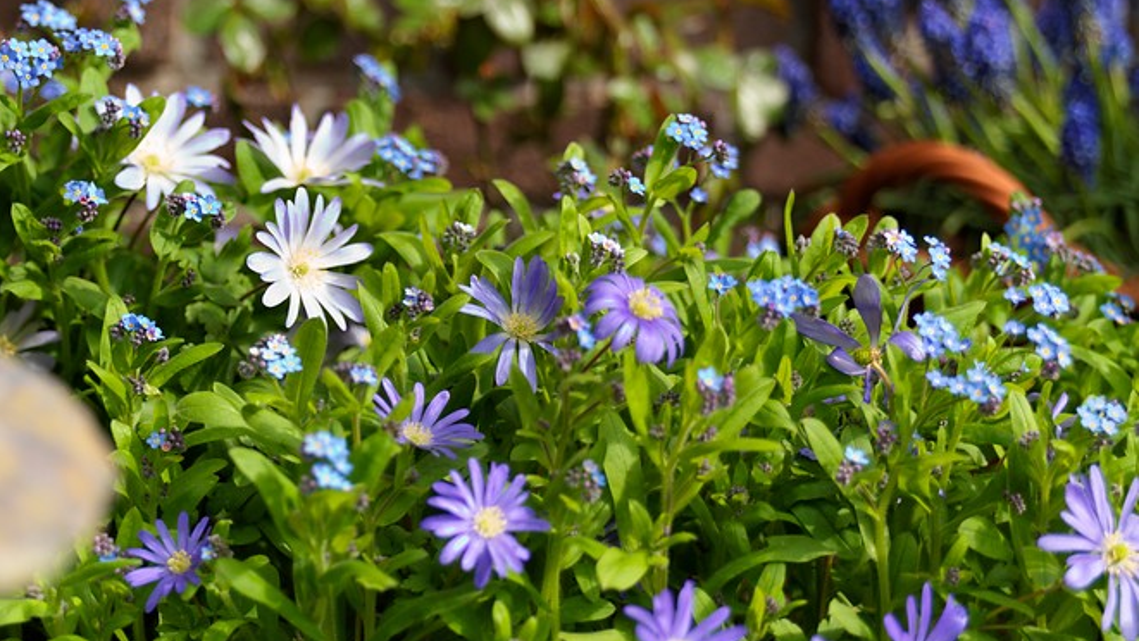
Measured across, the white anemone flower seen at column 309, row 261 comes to 3.9 centimeters.
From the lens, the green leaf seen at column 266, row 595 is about 62.9 centimeters away.
